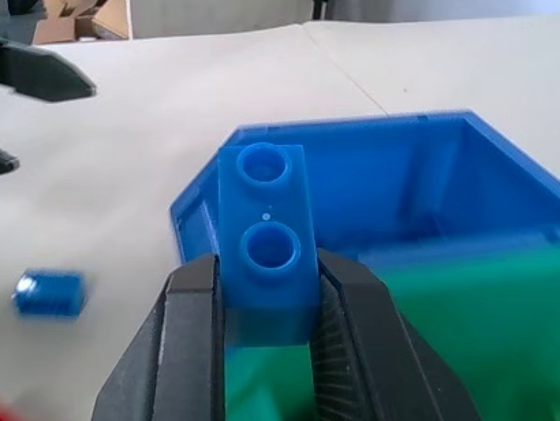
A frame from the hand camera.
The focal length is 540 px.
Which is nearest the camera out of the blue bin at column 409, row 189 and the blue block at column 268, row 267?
the blue block
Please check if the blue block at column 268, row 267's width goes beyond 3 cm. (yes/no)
no
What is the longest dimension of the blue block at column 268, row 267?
37 mm
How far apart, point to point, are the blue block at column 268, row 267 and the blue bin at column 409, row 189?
247 mm
